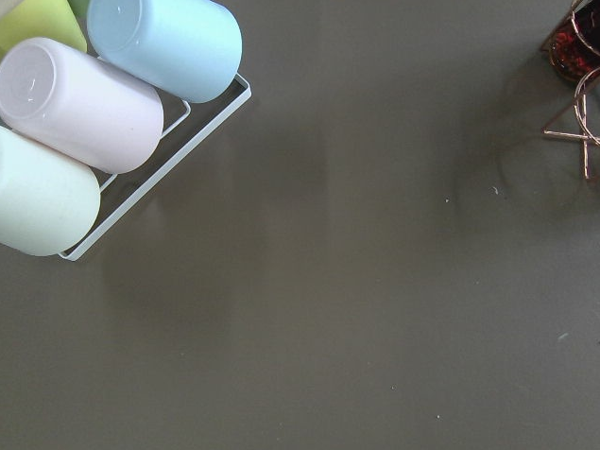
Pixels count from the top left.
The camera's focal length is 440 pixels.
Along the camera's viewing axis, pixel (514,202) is 40 centimetres out.
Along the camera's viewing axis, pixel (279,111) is 42 centimetres out.
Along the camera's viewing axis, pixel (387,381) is 36 centimetres out.
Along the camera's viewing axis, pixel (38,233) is 28 centimetres out.
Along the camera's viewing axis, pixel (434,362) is 37 centimetres out.
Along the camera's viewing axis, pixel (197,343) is 37 centimetres out.
